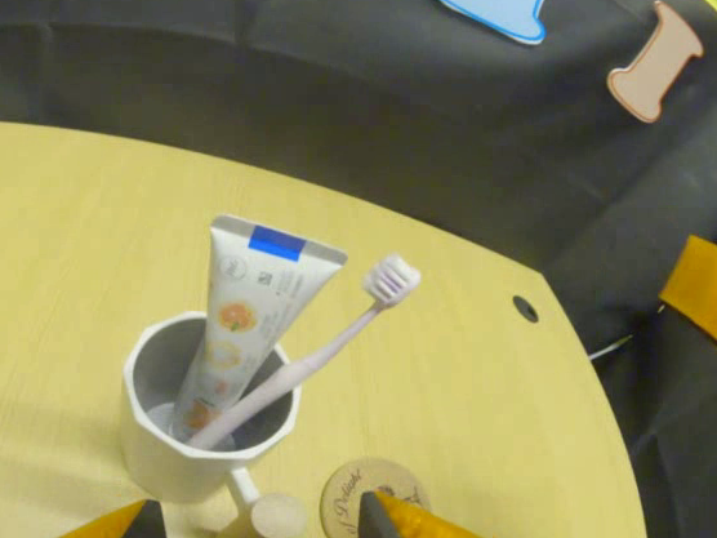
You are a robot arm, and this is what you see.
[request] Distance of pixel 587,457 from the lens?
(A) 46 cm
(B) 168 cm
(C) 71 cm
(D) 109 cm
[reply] A
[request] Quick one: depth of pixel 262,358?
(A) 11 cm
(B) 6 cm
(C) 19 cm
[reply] C
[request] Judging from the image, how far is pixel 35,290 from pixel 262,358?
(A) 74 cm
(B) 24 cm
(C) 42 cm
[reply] B
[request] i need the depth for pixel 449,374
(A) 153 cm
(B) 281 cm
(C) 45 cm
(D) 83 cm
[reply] C
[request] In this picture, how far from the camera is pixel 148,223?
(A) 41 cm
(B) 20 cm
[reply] A
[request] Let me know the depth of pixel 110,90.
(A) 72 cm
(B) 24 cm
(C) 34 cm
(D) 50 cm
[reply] D
